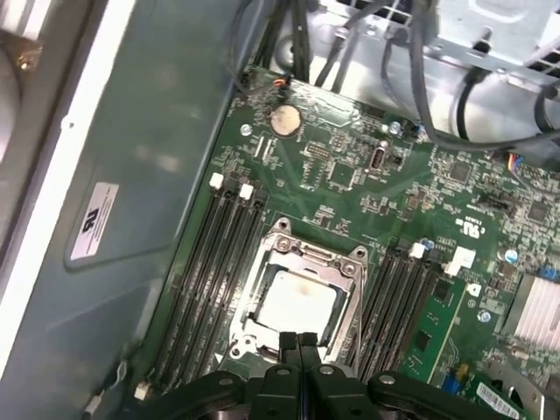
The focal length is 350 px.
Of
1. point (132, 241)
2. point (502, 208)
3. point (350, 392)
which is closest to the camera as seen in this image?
point (350, 392)

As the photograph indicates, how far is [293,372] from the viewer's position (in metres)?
0.112

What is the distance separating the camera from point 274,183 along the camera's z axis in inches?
9.35

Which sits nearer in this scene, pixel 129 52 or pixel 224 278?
pixel 129 52

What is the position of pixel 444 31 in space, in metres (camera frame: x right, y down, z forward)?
(0.074, -0.081, 0.153)

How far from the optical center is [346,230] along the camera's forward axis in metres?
0.236

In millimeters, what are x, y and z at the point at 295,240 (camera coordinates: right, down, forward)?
(12, 17, 232)

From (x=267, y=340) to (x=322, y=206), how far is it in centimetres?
9.7

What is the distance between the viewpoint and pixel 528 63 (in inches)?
9.09

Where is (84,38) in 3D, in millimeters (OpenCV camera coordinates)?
(-51, -46, 90)

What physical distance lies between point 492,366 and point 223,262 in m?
0.178

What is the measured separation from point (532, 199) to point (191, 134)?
22.6 cm

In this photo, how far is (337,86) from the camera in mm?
250

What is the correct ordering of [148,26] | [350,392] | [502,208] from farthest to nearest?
1. [502,208]
2. [148,26]
3. [350,392]

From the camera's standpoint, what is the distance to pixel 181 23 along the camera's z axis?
0.140 meters

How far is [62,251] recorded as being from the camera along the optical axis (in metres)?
0.117

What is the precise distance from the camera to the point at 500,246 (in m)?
0.232

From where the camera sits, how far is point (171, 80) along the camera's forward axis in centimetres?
15.0

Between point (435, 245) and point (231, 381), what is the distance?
0.177 m

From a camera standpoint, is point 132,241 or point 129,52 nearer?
point 129,52

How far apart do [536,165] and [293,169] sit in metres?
0.164

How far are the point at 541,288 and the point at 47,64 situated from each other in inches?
11.00

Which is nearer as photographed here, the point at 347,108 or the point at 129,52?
the point at 129,52
